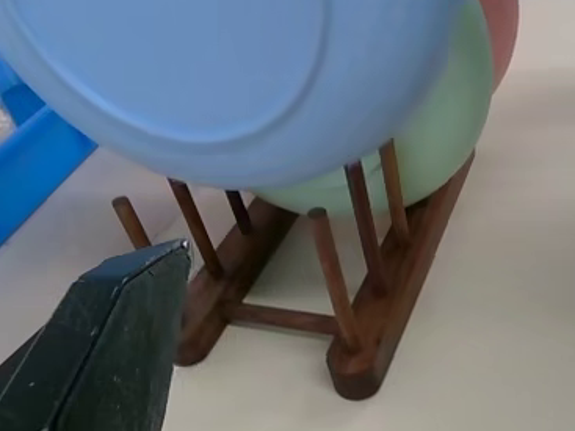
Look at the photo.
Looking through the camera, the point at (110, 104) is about 23.8 cm away.
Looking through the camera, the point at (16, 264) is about 42.3 cm away.
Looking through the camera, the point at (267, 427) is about 26.4 cm away.
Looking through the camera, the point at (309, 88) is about 19.8 cm away.
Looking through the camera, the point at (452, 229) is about 33.9 cm away.
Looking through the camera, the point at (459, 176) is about 36.6 cm away.
